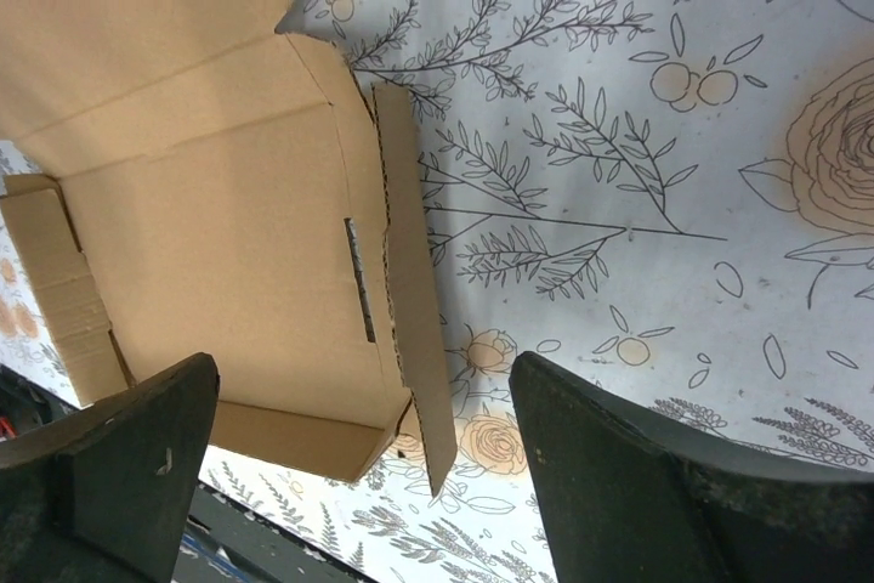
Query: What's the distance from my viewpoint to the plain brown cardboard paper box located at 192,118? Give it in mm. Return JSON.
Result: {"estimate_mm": 217}
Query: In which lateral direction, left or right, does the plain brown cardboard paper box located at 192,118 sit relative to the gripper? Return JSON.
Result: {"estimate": "left"}
